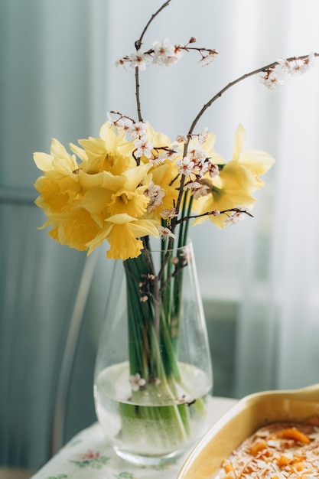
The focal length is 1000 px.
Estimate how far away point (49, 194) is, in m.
1.114
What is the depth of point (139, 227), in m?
1.079
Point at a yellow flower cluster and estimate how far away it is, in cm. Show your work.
Position in the image: (125, 188)
Endpoints: (36, 200), (270, 165)
Size in pixels = √((270 - 36)² + (200 - 165)²) = 237 px
True size ≈ 26.3 cm
Distance from the camera = focal length × true size / size in pixels = 1000 × 26.3 / 237 = 111.0 cm
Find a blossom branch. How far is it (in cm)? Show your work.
Position in the image: (213, 213)
Endpoints: (176, 220), (249, 211)
Size in pixels = √((249 - 176)² + (220 - 211)²) = 74 px
True size ≈ 8.3 cm
Distance from the camera = focal length × true size / size in pixels = 1000 × 8.3 / 74 = 112.2 cm
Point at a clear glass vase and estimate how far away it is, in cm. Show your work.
Position in the image: (154, 357)
Endpoints: (148, 464), (158, 252)
Size in pixels = √((158 - 148)² + (464 - 252)²) = 212 px
True size ≈ 25.8 cm
Distance from the camera = focal length × true size / size in pixels = 1000 × 25.8 / 212 = 121.7 cm
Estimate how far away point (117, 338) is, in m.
1.242
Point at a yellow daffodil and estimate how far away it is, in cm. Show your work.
Position in the image: (56, 179)
Endpoints: (54, 138), (57, 212)
Size in pixels = √((57 - 54)² + (212 - 138)²) = 74 px
True size ≈ 8.2 cm
Distance from the camera = focal length × true size / size in pixels = 1000 × 8.2 / 74 = 110.8 cm
